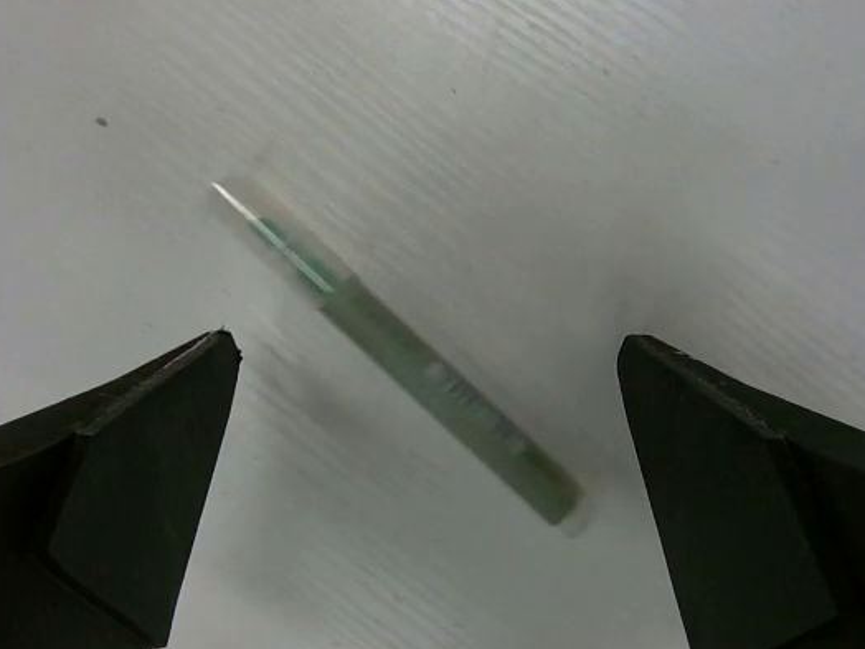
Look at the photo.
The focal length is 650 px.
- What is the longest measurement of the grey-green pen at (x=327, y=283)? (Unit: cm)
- 11.5 centimetres
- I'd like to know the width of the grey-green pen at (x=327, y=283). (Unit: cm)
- 1.3 centimetres
